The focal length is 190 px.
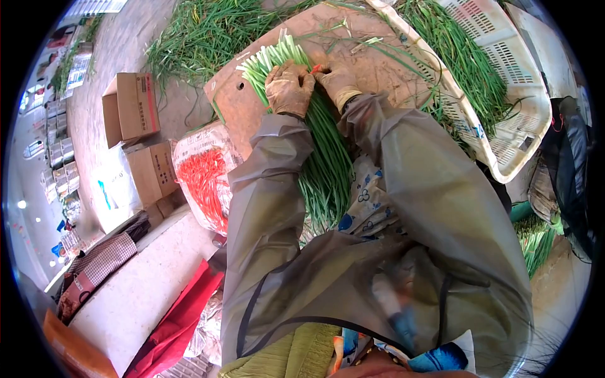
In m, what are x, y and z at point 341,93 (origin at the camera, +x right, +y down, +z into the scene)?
(0.065, -0.175, 0.311)

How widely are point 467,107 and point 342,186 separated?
37.1 cm

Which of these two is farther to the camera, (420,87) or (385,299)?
(420,87)

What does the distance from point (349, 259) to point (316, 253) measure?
0.063 meters

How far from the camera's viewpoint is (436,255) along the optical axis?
7.40 inches

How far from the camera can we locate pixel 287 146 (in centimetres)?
32.7

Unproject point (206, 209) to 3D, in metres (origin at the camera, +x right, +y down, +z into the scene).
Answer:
(-0.416, 0.075, 0.740)

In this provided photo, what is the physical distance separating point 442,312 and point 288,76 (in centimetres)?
40.6

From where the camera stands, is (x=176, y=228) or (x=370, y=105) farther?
(x=176, y=228)

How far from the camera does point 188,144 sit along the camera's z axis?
0.700 meters

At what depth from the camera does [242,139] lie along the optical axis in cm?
49.4

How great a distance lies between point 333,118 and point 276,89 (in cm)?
13.1

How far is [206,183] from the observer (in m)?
0.695

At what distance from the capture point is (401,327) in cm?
13.6

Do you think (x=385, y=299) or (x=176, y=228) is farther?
(x=176, y=228)

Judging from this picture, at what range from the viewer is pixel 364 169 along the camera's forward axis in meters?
0.355

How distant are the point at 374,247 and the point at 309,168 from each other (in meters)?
0.224

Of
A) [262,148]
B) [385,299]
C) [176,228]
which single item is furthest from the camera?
[176,228]

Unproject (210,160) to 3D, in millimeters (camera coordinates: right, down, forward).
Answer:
(-347, -115, 649)

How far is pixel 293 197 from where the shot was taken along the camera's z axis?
13.31 inches

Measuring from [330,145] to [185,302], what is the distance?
2.821 ft

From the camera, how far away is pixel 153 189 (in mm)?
825

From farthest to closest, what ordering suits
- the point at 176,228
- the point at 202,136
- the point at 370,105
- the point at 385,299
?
the point at 176,228 > the point at 202,136 > the point at 370,105 > the point at 385,299
